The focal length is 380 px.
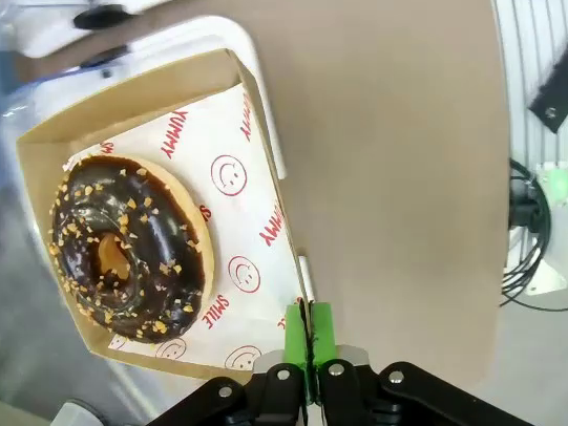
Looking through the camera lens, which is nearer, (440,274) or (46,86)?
(46,86)

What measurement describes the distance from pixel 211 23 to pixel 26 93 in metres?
0.246

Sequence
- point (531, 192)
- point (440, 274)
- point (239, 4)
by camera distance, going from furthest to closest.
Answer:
1. point (531, 192)
2. point (440, 274)
3. point (239, 4)

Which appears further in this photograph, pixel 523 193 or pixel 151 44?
pixel 523 193

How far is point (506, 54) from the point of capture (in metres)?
0.483

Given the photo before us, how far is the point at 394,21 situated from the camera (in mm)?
347

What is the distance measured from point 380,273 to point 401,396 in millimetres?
384

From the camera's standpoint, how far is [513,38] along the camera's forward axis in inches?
18.58

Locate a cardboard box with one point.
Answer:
(247, 94)

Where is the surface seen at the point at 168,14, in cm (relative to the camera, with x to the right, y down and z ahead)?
(-11.8, -20.7, 34.6)

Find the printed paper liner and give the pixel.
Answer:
(247, 272)

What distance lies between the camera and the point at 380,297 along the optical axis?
0.478 meters

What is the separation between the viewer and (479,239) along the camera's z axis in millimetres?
440

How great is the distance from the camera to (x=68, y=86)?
368mm

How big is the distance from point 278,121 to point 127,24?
196mm

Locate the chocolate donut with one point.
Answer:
[126, 246]

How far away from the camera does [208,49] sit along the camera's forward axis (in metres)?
0.351

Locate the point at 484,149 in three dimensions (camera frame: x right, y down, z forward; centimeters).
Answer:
(23.1, -7.3, 39.4)

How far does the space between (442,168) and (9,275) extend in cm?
194.3

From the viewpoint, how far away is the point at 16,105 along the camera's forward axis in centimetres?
37.8
